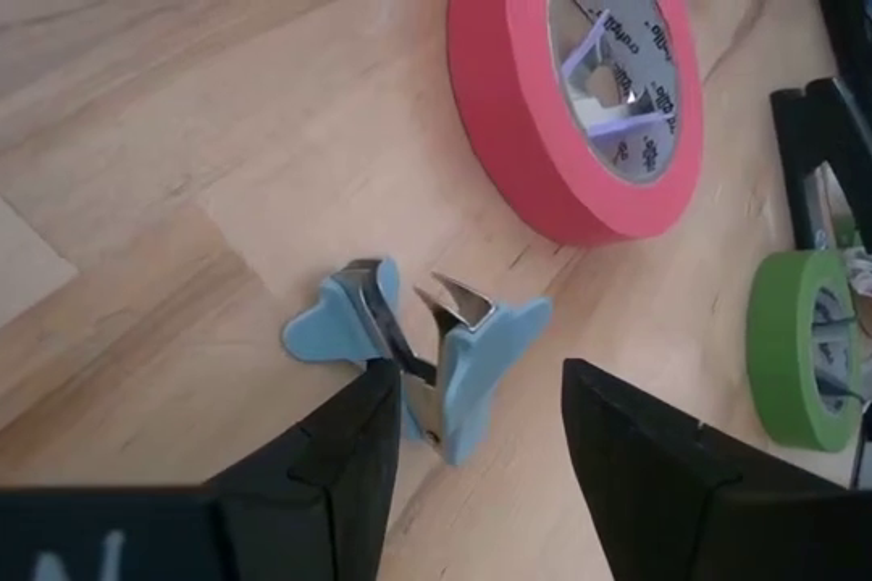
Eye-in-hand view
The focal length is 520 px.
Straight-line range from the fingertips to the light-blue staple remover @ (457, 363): 0.6in.
